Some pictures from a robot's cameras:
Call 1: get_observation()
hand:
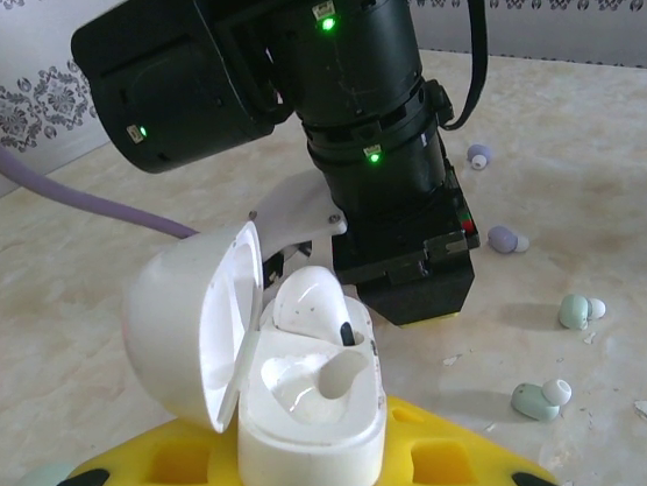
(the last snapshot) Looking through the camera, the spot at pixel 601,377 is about 24.4 cm away.
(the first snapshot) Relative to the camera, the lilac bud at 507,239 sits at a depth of 32.2 cm.
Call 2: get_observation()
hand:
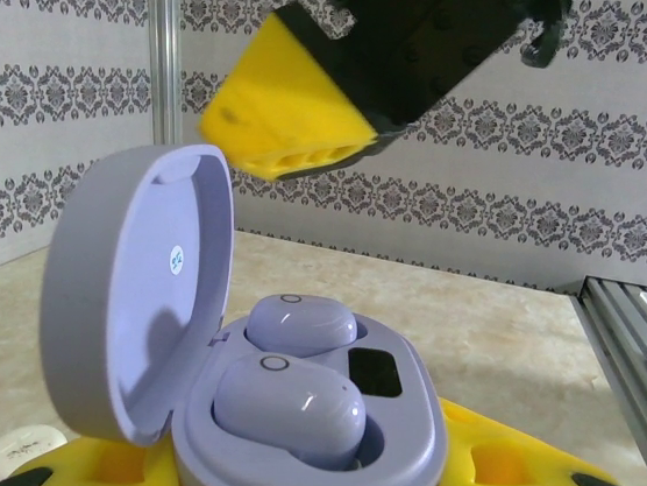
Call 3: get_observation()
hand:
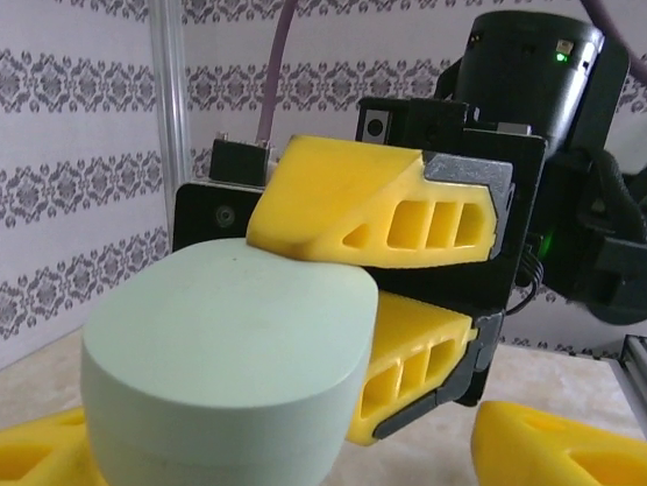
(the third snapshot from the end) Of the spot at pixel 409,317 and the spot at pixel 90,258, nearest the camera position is the spot at pixel 409,317.
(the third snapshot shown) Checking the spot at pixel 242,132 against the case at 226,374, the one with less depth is the case at 226,374.
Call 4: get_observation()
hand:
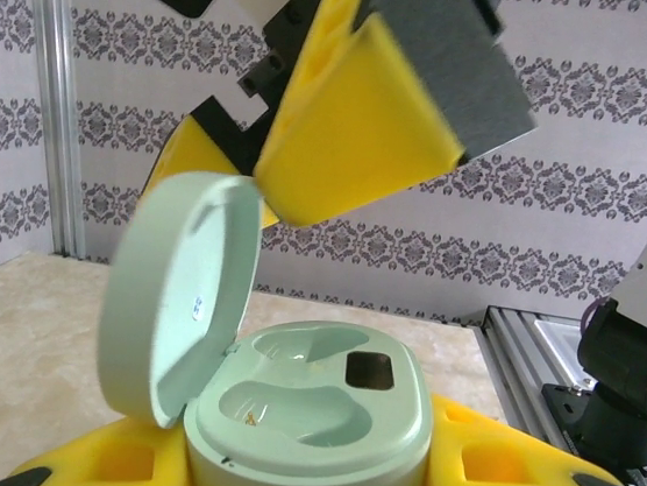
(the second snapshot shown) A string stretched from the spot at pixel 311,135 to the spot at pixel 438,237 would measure 63.5 cm.
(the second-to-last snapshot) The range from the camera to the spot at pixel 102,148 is 66.7 cm.
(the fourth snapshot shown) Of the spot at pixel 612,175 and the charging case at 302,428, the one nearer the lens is the charging case at 302,428.
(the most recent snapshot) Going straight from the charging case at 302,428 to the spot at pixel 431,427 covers 2.2 cm.
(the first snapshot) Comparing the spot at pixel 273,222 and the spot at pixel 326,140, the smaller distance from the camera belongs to the spot at pixel 326,140.
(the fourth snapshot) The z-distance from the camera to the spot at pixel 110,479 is 7.3 cm.
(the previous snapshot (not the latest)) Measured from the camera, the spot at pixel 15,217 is 54.4 cm away.
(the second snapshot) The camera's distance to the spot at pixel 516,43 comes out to 64.0 cm.
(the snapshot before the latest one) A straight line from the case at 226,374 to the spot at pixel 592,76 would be 21.9 cm long.
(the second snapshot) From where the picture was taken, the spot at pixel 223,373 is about 7.2 cm away.
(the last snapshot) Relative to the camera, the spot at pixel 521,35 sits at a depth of 62.4 cm.
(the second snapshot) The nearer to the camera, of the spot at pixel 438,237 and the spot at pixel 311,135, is the spot at pixel 311,135.
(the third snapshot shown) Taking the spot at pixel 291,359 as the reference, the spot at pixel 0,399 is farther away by 42.1 cm.
